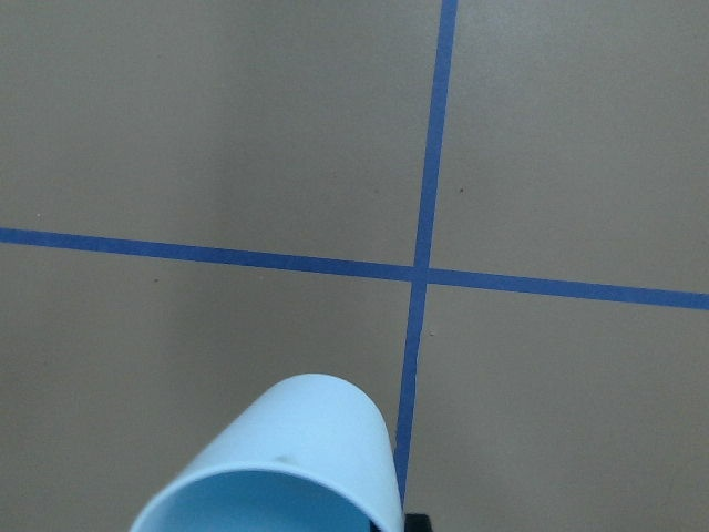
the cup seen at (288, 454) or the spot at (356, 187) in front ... The cup seen at (288, 454)
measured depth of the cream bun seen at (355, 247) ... Can't see any cream bun
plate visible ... N
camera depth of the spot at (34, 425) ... 14.0 inches
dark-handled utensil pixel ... Not found
